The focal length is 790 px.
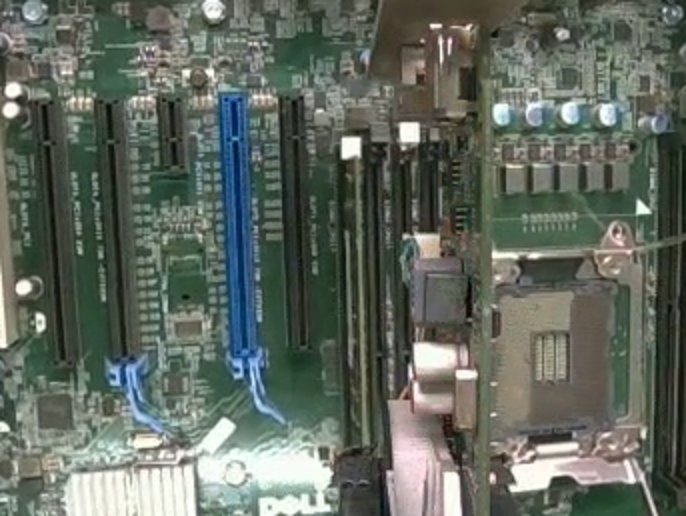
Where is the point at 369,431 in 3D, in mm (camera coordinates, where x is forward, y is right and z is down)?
(292, 10, 64)

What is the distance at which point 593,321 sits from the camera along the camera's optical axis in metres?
0.299

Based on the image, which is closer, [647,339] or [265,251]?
[265,251]

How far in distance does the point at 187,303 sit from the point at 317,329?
4.7cm

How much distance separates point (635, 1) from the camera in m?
0.290

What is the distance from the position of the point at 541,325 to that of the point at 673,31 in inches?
4.85

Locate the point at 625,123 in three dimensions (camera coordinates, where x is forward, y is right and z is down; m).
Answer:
(0.295, 0.107, -0.051)

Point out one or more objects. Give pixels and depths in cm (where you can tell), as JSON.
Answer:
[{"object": "gpu", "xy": [419, 361]}, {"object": "open CPU socket", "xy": [555, 353], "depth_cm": 30.1}]

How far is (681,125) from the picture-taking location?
29.8 centimetres

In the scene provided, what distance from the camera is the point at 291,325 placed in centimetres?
28.4

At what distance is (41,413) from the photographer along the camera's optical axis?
0.913ft

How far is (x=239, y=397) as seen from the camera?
287 millimetres

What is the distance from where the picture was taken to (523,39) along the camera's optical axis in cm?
28.6

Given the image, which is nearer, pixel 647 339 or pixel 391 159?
pixel 391 159

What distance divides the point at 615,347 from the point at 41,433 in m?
0.215

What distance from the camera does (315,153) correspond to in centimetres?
28.1

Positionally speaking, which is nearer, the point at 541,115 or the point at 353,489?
the point at 353,489

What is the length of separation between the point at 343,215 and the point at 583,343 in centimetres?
10.6
